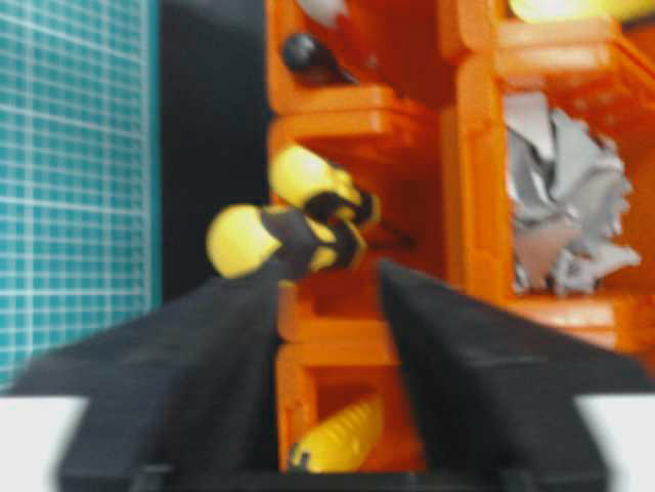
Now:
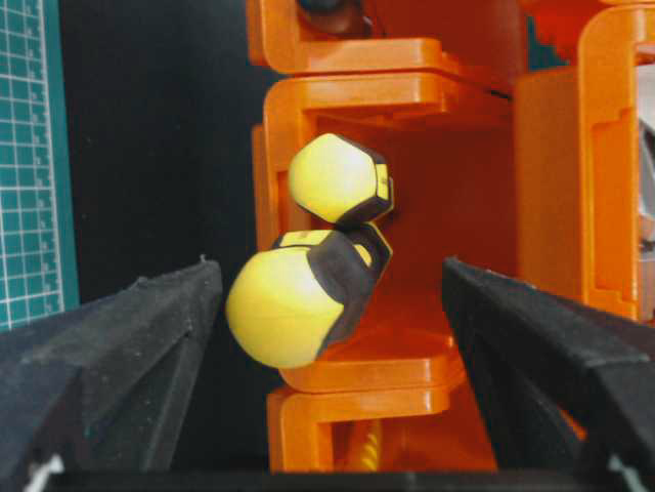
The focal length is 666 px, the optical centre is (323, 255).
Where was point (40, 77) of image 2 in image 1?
[141, 134]
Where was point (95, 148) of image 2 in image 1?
[181, 187]
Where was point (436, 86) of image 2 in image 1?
[389, 120]
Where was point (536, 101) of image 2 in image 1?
[449, 124]
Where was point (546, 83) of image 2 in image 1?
[453, 110]
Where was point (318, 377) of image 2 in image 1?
[305, 331]
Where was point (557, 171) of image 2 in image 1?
[458, 171]
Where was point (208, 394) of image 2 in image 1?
[268, 395]
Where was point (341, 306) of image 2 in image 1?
[275, 244]
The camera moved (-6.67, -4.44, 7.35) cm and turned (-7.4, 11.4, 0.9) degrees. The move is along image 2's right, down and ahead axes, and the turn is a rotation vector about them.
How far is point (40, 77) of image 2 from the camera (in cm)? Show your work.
In image 1: (141, 134)
Lens distortion: small
Without the rotation = (141, 134) rotated by (7.4, -11.4, -0.9) degrees = (-24, 33)
Parallax in x = -24 - 40 = -64 px
Pixels from centre = -24 - 323 = -347 px
Depth = (focal length * move right - pixels from centre * move ahead) / parallax = (666 * (-6.67) - (-347) * 7.35) / (-64) = (-4442.22 - (-2550.45)) / (-64) = -1891.77 / (-64) = 29.6 cm
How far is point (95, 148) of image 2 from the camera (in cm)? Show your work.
In image 1: (181, 187)
Lens distortion: small
Without the rotation = (181, 187) rotated by (7.4, -11.4, -0.9) degrees = (27, 94)
Parallax in x = 27 - 95 = -68 px
Pixels from centre = 27 - 323 = -296 px
Depth = (focal length * move right - pixels from centre * move ahead) / parallax = (666 * (-6.67) - (-296) * 7.35) / (-68) = (-4442.22 - (-2175.6)) / (-68) = -2266.62 / (-68) = 33.3 cm
